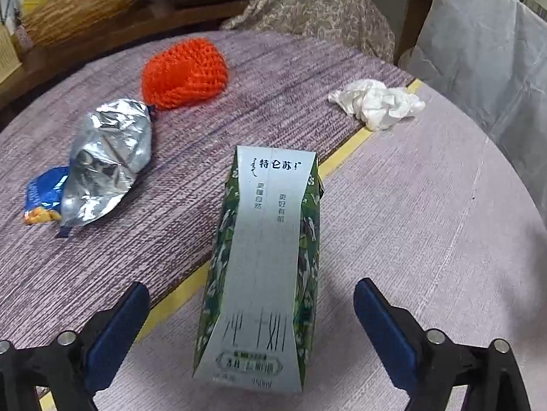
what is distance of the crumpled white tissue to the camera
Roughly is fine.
Approximately 20cm.
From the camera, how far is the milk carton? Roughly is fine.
11cm, roughly.
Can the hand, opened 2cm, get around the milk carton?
No.
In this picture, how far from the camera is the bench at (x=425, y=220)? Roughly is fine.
That's 17cm.
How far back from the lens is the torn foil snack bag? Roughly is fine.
About 15cm from the camera.
